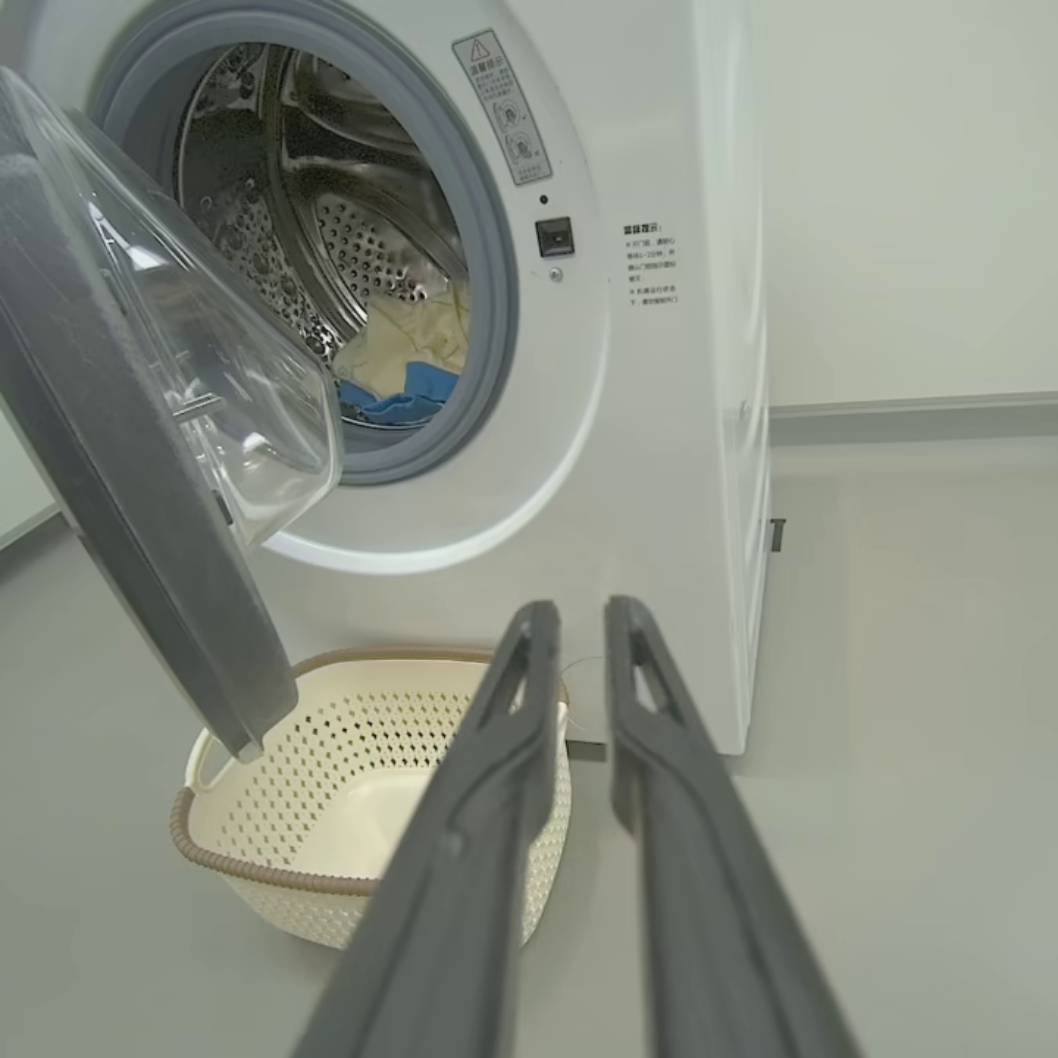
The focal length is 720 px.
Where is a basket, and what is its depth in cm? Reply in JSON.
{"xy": [290, 825], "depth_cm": 65.3}
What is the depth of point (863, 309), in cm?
102.9
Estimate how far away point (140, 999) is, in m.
0.571
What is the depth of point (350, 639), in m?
0.690
